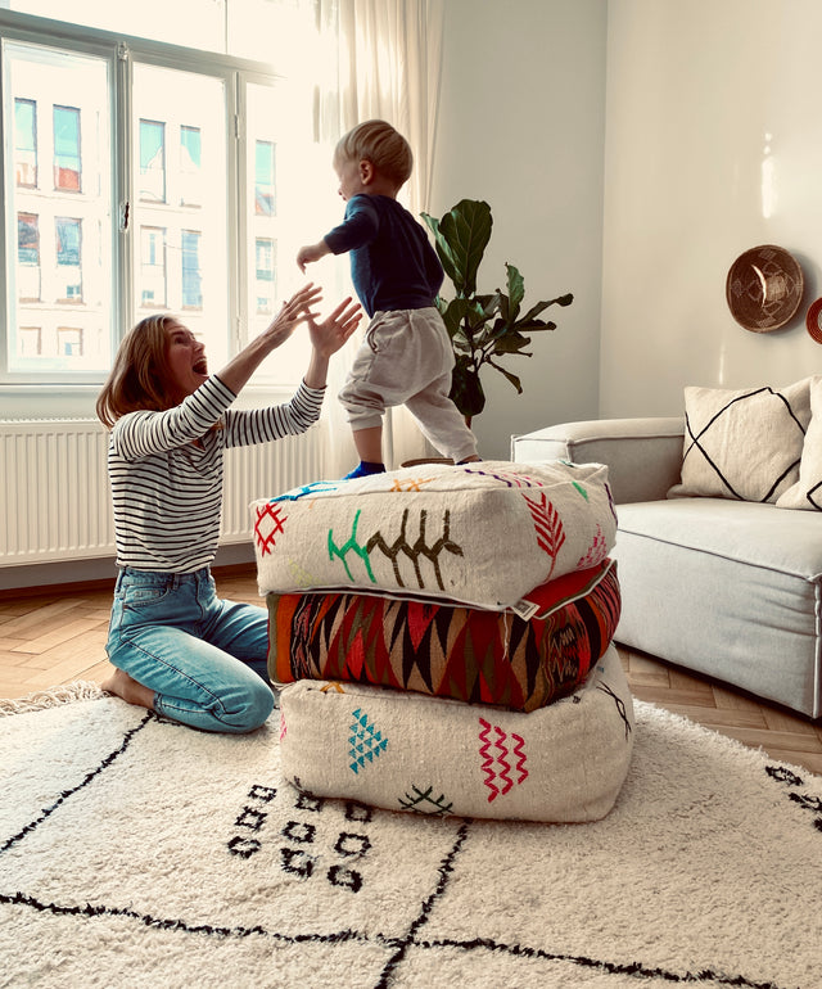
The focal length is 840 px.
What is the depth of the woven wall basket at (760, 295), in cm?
310.5
